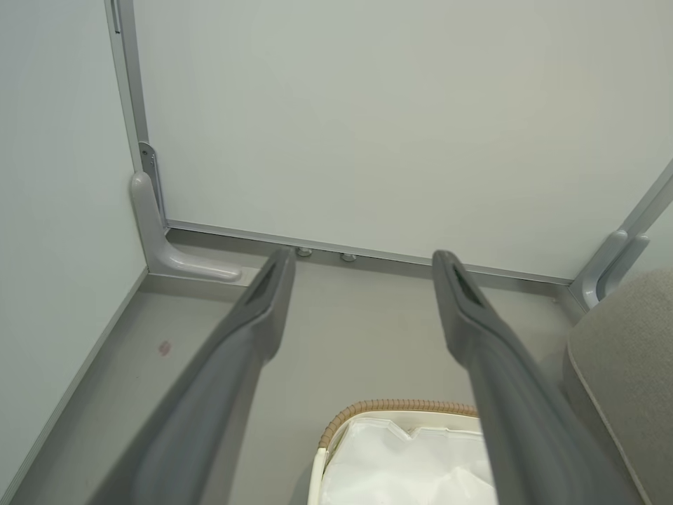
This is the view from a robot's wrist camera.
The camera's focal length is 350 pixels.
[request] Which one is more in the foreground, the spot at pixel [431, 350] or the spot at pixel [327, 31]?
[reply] Going with the spot at pixel [327, 31].
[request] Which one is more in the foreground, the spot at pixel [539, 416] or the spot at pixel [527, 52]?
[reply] Going with the spot at pixel [539, 416].
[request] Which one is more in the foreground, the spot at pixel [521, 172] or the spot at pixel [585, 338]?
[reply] Going with the spot at pixel [585, 338].
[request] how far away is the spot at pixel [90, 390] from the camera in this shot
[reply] It's about 51.3cm away.
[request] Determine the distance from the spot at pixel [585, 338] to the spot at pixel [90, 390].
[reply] Straight line: 77.7cm.
